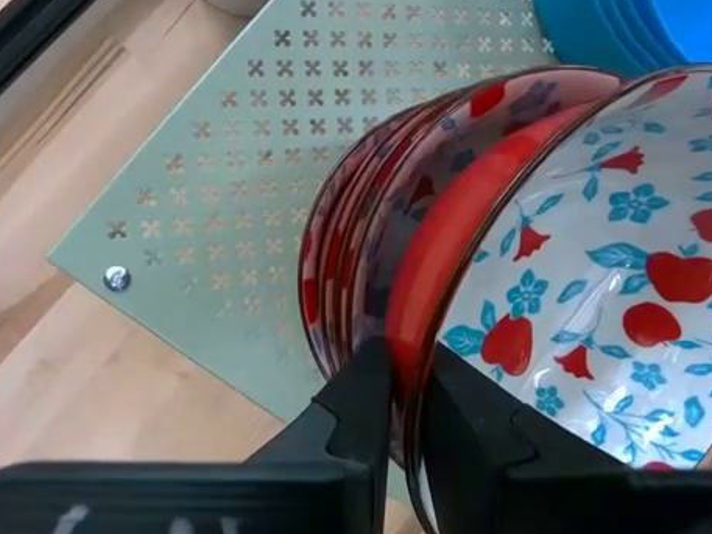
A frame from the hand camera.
Depth reading at the top floral bowl at (x=609, y=273) (mm)? No need to be exact. Return JSON.
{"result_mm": 151}

Quick one: depth of the spot at (x=303, y=164) (mm)? No need to be exact. Return JSON.
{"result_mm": 203}

What's the distance to the spot at (x=242, y=111) from the camera position (mm)? No need to be exact. Return JSON.
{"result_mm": 194}

Now find how far the top floral bowl at (x=609, y=273) is from the spot at (x=603, y=53). Answer in mm. No need to be exact. Return JSON.
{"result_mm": 102}

Which lies at a shorter distance from the camera: the spot at (x=633, y=284) or the spot at (x=125, y=228)? Return JSON.
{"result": "spot at (x=633, y=284)"}

How far is the spot at (x=659, y=419) from me, looking through this camera (mm)? No need to be exact. Return JSON.
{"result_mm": 144}

If I'm looking through this camera, how far away is the spot at (x=603, y=53) (mm)? No need to be exact. Return JSON.
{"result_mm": 200}

What's the camera's distance to the spot at (x=320, y=73) (mm)? No need to be exact. Return JSON.
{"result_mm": 203}

